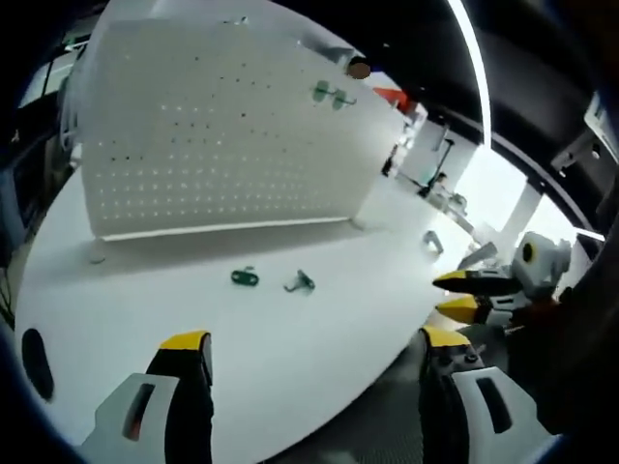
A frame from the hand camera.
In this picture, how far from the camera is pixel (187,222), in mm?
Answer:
338
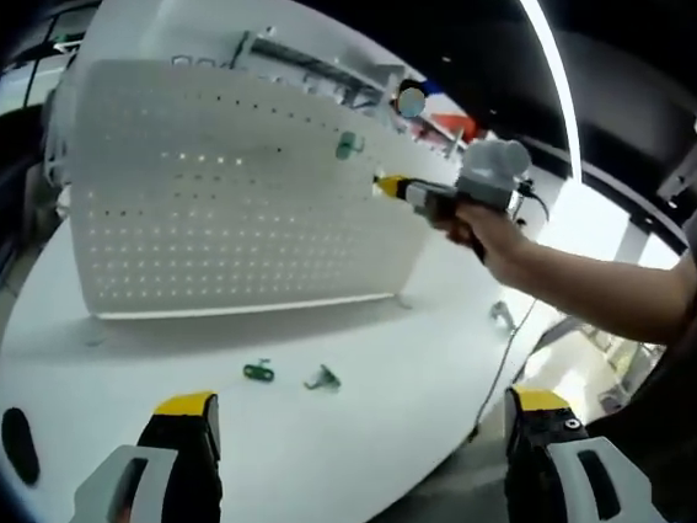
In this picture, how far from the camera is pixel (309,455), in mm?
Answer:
249
